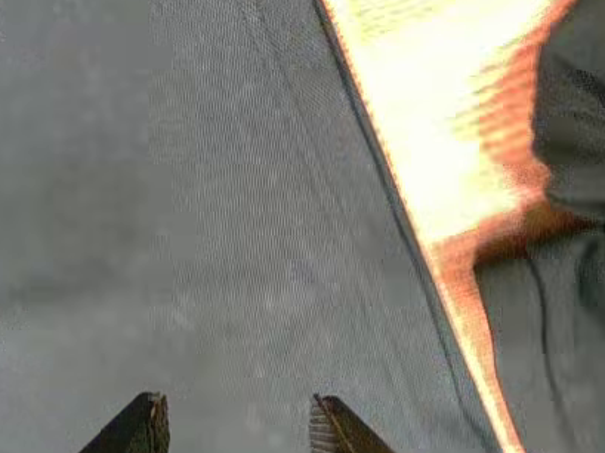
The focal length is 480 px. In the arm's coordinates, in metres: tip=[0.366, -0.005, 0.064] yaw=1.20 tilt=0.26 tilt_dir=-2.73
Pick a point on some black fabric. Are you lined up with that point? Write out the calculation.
Black fabric: pixel (602, 305)
Where the gripper would land: (277, 290)
Error right in the picture ≈ 0.094 m
Error up in the picture ≈ 0.006 m (measured parallel to the ground, though from here the point appears below the landing spot)
Picture right, in the arm's axes = (cos(yaw), sin(yaw)) = (cos(1.20), sin(1.20)) = (0.362, 0.932)
Picture up, in the arm's axes = (-sin(yaw), cos(yaw)) = (-0.932, 0.362)
Move = error right × picture right + error up × picture up = 0.094 × (0.362, 0.932) + 0.006 × (-0.932, 0.362) = (0.028, 0.090) m
New position = tip + move = (0.366, -0.005) + (0.028, 0.090) = (0.394, 0.085) m
Distance to move = √(0.028² + 0.090²) = 0.094 m
Lined up (within 0.02 m)? 0.094 ≥ 0.02, so no
